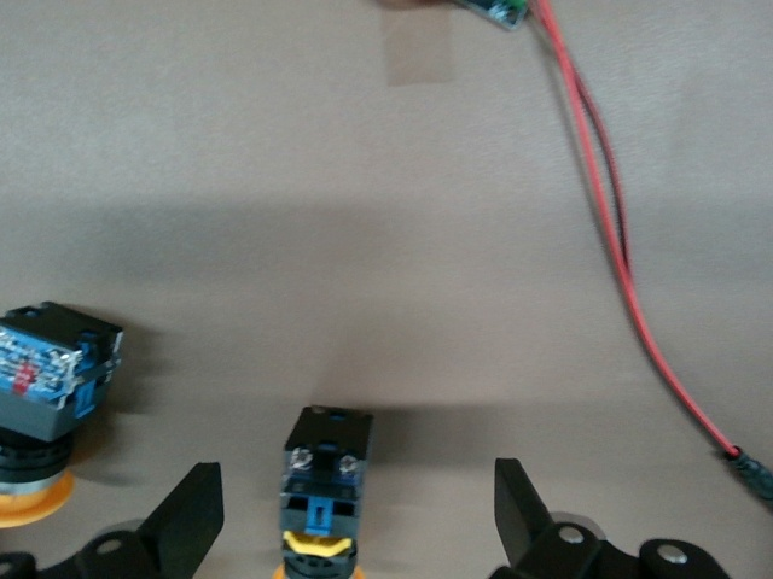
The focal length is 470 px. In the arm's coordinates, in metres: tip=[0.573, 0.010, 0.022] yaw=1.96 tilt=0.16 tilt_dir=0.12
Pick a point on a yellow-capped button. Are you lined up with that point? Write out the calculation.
Yellow-capped button: pixel (324, 477)
Going straight down, the gripper lands at: (360, 471)
Gap right in the image: about -0.012 m
Gap up in the image: about -0.001 m
Image right, in the arm's axes = (cos(yaw), sin(yaw)) = (cos(1.96), sin(1.96)) = (-0.379, 0.925)
Image up, in the arm's axes = (-sin(yaw), cos(yaw)) = (-0.925, -0.379)
Move = gap right * image right + gap up * image up = -0.012 * (-0.379, 0.925) + (-0.001) * (-0.925, -0.379) = (0.005, -0.011) m
Target = tip + move = (0.573, 0.010) + (0.005, -0.011) = (0.578, -0.001) m
Distance to move = sqrt(0.005^2 + (-0.011)^2) = 0.012 m
Lined up (within 0.02 m)? 0.012 < 0.02, so yes
